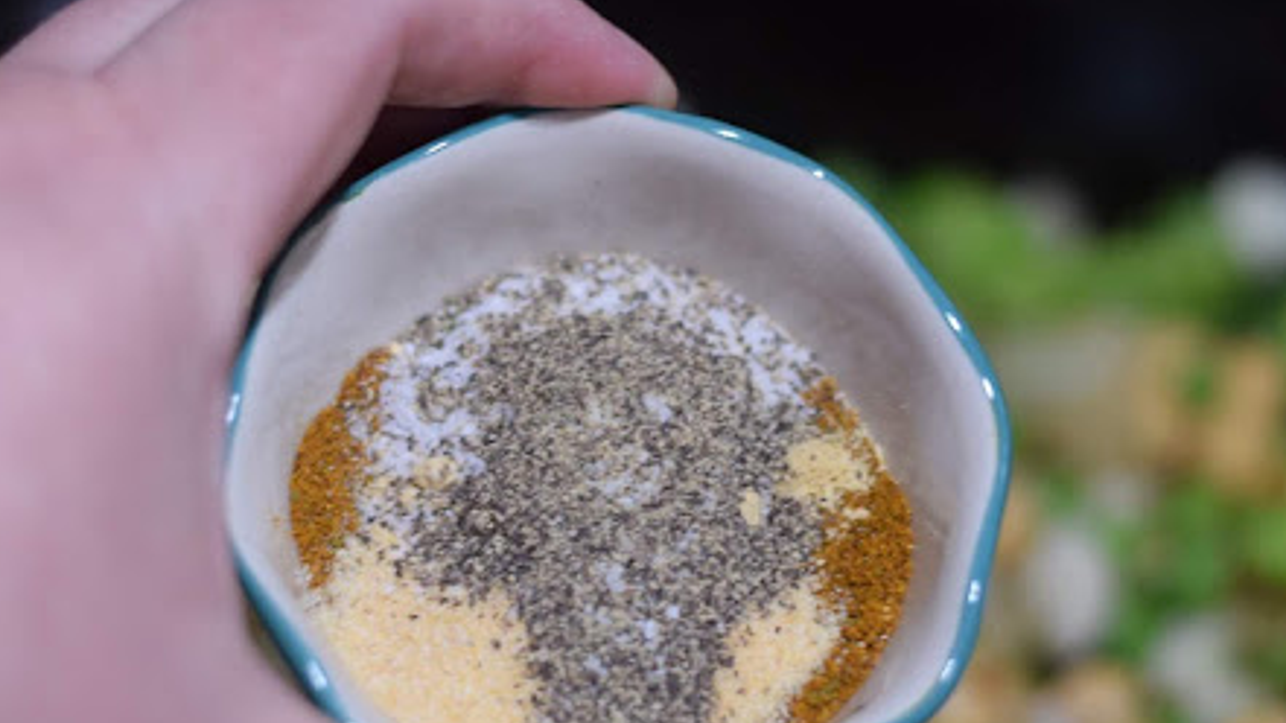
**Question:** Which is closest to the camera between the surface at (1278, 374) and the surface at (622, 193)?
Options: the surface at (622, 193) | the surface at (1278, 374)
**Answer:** the surface at (622, 193)

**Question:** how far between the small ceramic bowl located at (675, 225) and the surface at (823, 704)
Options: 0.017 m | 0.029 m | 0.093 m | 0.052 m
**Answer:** 0.052 m

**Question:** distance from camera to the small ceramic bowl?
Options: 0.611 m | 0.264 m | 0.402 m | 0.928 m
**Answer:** 0.264 m

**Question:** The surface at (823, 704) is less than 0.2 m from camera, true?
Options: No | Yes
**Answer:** No

